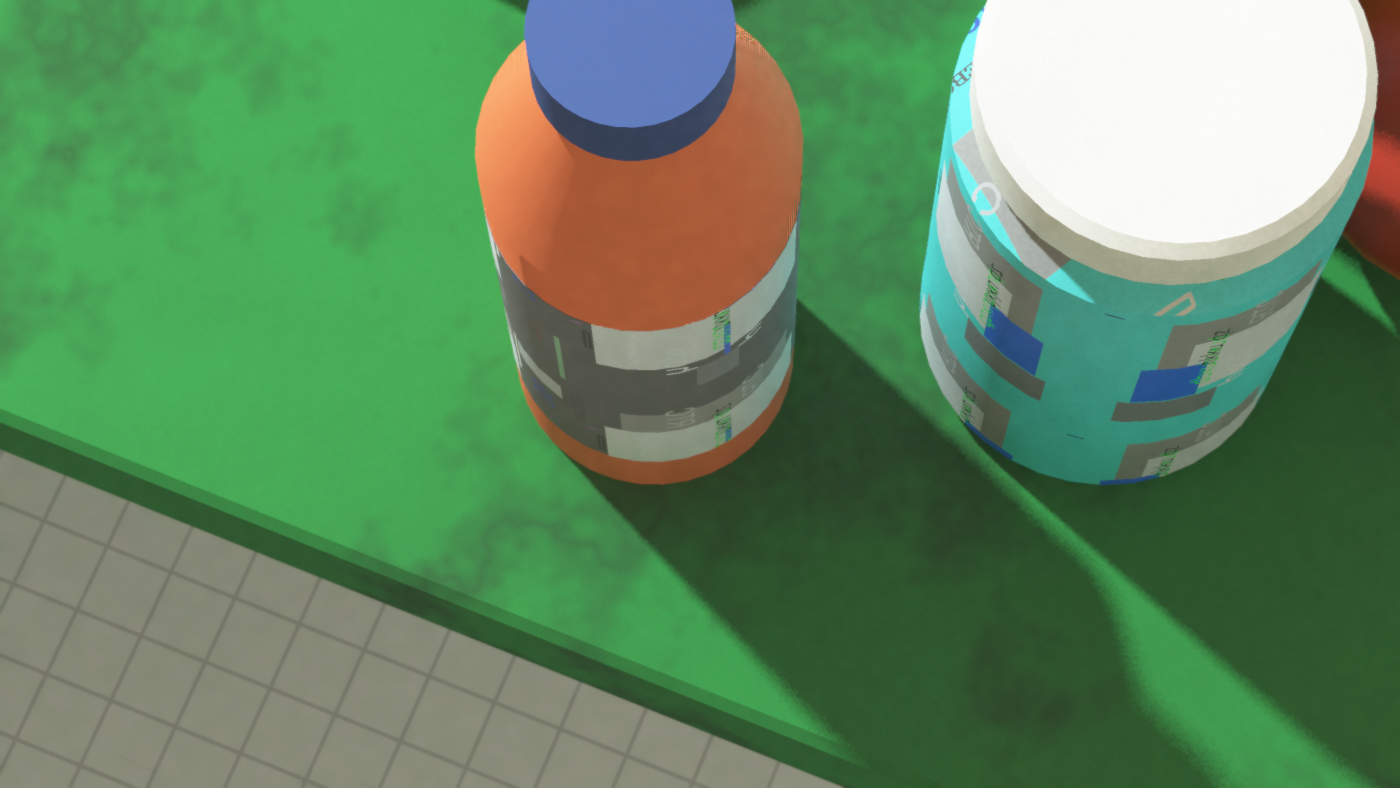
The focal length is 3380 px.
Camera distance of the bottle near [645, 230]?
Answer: It's 502 millimetres away.
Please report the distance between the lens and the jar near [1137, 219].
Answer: I'd say 498 millimetres.
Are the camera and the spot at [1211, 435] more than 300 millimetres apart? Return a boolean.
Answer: True
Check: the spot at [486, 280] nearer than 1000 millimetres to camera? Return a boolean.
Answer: True
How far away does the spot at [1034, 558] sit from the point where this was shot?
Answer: It's about 607 millimetres away.
